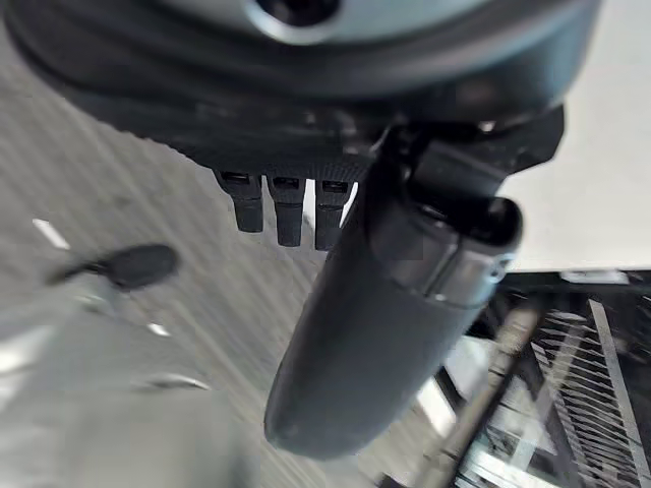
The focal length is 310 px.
Does the camera see the spot at pixel (x=141, y=259) at a greater distance than the spot at pixel (x=323, y=31)? Answer yes or no.

Yes.

Depth-wise, the spot at pixel (x=334, y=17) or the spot at pixel (x=298, y=278): which comes first?

spot at pixel (x=334, y=17)

How much deeper does the spot at pixel (x=248, y=210) sit in the image than the spot at pixel (x=269, y=155)? Answer in metres. Just the number.

0.077

is the spot at pixel (x=276, y=309) further away than 0.34 metres from cam
Answer yes or no.

Yes.

